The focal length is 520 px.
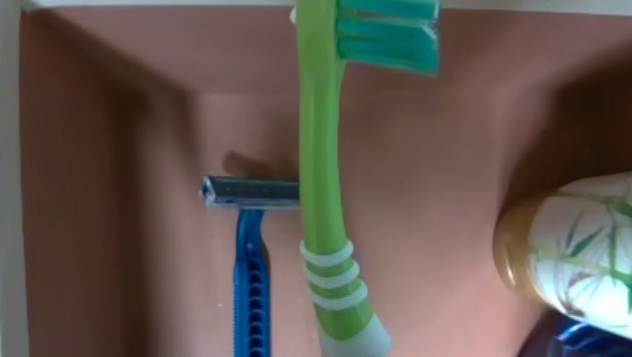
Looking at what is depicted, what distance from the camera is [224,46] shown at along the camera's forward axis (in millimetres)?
142

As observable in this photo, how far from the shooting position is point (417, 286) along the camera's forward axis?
19.6 centimetres

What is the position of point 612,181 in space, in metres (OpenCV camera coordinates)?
(0.092, 0.001, 0.155)

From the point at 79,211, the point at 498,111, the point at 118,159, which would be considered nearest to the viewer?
the point at 79,211

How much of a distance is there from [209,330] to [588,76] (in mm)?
165

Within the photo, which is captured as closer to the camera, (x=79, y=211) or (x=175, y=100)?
(x=79, y=211)

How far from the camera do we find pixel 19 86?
4.18 inches

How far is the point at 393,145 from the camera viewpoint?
0.198 m

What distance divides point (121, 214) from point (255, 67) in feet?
0.226

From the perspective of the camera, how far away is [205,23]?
0.124 metres

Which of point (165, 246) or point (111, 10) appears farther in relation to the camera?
point (165, 246)

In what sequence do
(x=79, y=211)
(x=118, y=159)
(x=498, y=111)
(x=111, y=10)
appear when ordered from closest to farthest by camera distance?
(x=111, y=10)
(x=79, y=211)
(x=118, y=159)
(x=498, y=111)

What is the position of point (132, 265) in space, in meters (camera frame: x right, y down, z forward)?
(-0.064, 0.030, 0.180)

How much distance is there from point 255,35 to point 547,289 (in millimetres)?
125

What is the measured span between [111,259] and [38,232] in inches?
2.19

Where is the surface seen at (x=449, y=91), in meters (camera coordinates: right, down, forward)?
(0.051, -0.033, 0.199)

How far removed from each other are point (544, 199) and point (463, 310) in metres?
0.053

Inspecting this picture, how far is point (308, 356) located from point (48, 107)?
0.121 meters

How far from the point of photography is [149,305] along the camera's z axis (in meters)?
0.181

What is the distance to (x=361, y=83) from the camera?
0.193 metres

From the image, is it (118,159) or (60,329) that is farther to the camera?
(118,159)

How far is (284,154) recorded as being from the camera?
192 mm

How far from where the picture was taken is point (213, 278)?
0.185 m
